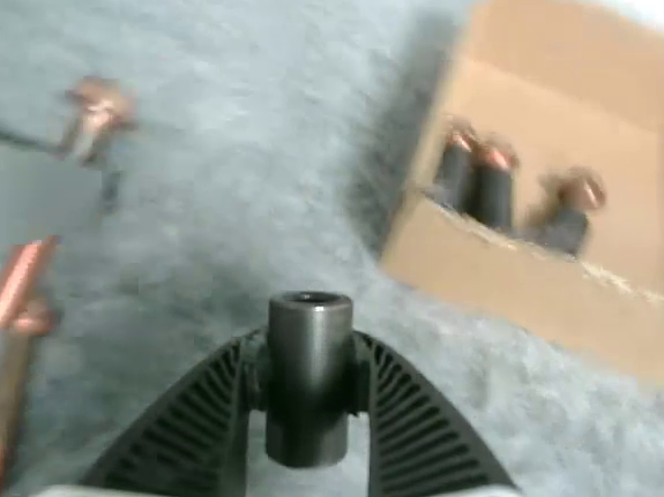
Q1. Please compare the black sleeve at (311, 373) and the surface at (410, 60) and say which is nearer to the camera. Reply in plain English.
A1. Looking at the black sleeve at (311, 373) and the surface at (410, 60), the camera sits closer to the black sleeve at (311, 373).

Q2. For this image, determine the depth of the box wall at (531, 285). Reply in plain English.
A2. Along the camera's viewing axis, the box wall at (531, 285) is 17.2 cm out.

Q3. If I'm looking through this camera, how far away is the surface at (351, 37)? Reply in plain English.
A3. Judging by eye, the surface at (351, 37) is 27.3 cm from the camera.

